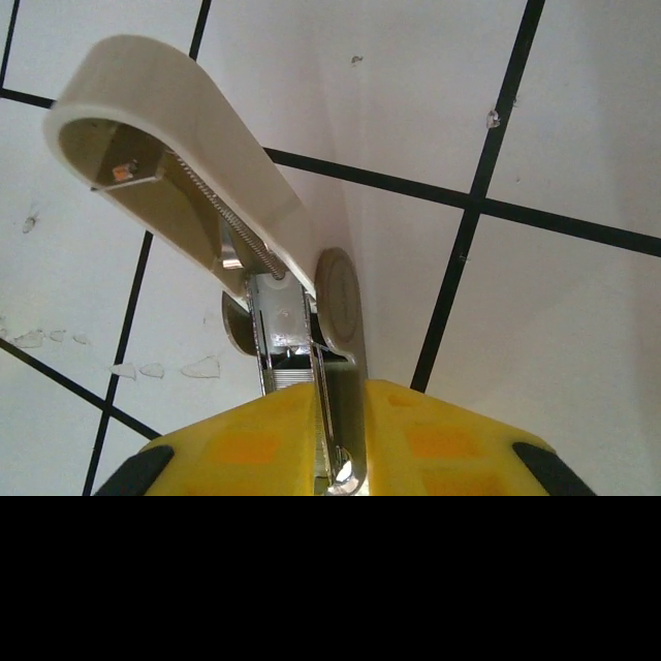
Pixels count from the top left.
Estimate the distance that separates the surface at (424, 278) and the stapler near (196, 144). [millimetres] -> 67 mm
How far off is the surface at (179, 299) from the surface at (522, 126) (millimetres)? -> 113 mm
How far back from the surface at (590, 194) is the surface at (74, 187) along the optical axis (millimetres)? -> 62 mm
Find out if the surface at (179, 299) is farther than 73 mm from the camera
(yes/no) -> yes
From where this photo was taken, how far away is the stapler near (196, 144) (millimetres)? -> 61 mm
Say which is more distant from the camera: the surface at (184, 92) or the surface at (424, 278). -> the surface at (424, 278)
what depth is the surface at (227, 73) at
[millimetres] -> 130 mm
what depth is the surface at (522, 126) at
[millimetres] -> 98 mm
